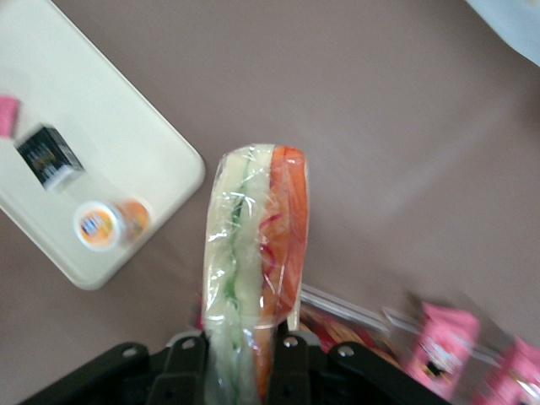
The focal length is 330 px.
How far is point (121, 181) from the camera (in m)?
0.461
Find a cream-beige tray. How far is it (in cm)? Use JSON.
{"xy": [93, 143], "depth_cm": 46.1}
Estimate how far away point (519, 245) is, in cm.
42.7
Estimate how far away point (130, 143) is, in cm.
45.6
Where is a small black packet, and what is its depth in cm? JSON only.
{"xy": [49, 157], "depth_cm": 43.8}
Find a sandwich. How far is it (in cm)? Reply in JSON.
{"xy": [254, 253], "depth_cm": 14.9}
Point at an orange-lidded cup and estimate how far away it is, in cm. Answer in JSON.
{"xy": [102, 226], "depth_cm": 38.3}
